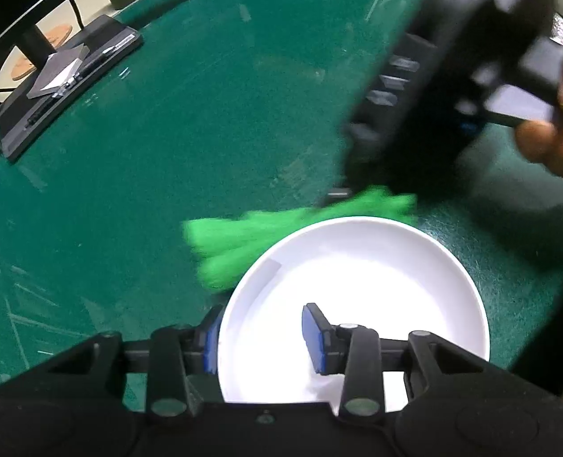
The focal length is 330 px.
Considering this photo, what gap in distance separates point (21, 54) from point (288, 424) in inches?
37.56

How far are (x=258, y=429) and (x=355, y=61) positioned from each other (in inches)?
10.87

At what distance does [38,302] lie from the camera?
210 millimetres

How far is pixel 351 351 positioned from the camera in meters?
0.086

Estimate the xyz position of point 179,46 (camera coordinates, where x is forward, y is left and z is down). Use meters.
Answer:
(0.305, 0.107, -0.196)

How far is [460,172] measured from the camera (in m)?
0.197

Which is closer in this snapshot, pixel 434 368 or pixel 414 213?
pixel 434 368

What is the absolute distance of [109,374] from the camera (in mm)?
67

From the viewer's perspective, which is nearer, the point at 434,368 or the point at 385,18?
the point at 434,368

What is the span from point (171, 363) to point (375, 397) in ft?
0.164

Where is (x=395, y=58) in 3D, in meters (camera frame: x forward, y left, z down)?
(0.092, -0.037, -0.055)

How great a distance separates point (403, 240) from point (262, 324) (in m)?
0.074

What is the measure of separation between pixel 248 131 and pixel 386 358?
19.1cm

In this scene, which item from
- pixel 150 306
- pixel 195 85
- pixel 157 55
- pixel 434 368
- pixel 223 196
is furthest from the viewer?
pixel 157 55

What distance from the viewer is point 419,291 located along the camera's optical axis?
0.149 m

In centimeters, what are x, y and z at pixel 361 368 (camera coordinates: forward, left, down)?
(7.6, -2.0, 3.5)

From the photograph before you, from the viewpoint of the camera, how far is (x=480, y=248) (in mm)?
175

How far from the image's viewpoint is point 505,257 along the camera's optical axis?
0.558 ft

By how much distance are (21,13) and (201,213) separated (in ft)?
1.023

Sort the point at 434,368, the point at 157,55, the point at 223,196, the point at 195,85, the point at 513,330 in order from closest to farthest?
the point at 434,368, the point at 513,330, the point at 223,196, the point at 195,85, the point at 157,55

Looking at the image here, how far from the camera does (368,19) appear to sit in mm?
277

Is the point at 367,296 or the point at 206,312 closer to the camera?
the point at 367,296

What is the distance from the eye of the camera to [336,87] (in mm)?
242
